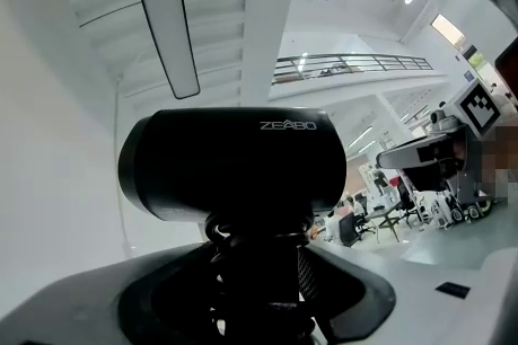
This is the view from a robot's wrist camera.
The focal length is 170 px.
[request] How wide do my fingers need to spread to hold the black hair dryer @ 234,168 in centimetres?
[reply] 7.2 centimetres
